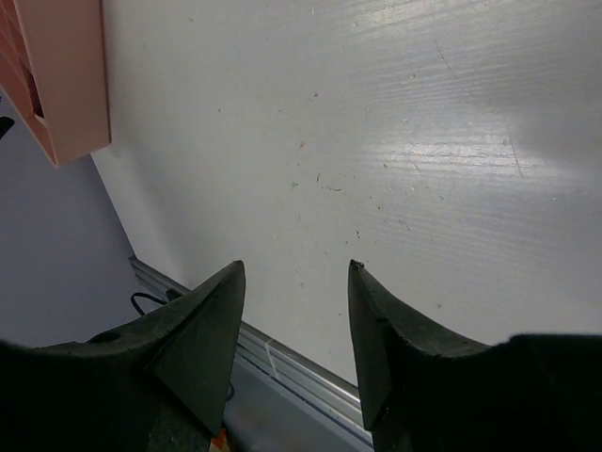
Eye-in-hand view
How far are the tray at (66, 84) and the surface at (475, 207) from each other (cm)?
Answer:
Around 49.7 centimeters.
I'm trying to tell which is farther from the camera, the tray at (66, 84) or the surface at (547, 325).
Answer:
The tray at (66, 84).
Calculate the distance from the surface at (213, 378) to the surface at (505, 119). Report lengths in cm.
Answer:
Around 16.6 centimeters.
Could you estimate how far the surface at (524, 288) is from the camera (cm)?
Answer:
Around 20.1 centimeters.
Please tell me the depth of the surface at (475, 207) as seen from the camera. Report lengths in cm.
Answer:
Around 20.2 centimeters.
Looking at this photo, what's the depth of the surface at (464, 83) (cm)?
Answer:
Around 17.8 centimeters.
